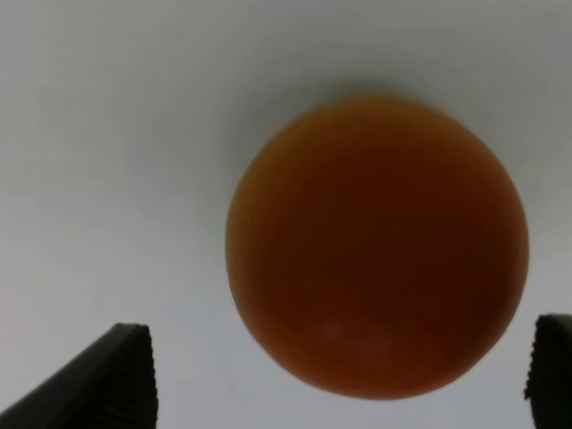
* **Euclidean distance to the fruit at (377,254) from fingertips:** 22 millimeters
